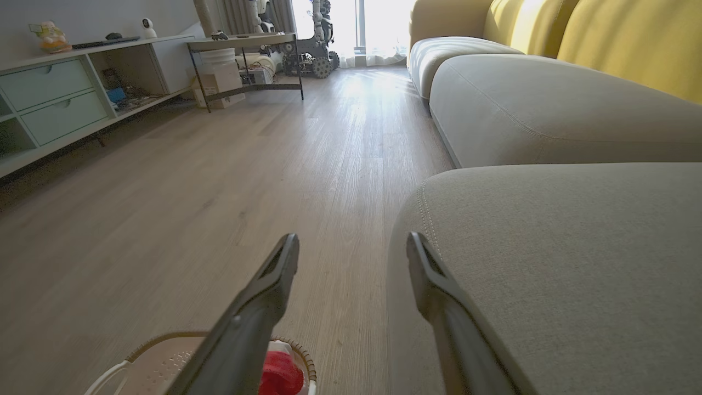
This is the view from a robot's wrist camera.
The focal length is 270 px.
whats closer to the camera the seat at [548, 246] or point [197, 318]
the seat at [548, 246]
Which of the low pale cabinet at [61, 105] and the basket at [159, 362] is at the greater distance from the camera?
the low pale cabinet
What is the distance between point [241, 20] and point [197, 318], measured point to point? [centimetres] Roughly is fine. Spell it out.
three hundred thirty-two centimetres
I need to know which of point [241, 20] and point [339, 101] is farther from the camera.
point [241, 20]
